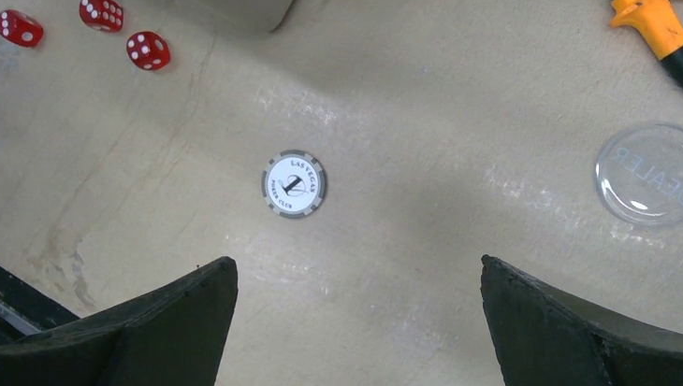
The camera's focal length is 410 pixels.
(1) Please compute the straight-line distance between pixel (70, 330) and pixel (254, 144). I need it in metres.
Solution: 0.176 m.
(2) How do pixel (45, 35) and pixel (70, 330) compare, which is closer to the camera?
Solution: Pixel (70, 330).
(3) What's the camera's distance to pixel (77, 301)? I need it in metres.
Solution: 0.289 m.
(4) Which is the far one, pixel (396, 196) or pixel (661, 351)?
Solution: Pixel (396, 196).
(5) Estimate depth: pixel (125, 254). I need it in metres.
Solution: 0.277 m.
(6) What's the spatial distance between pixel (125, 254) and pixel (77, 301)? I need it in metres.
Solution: 0.054 m.
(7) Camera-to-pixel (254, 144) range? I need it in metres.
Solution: 0.249 m.
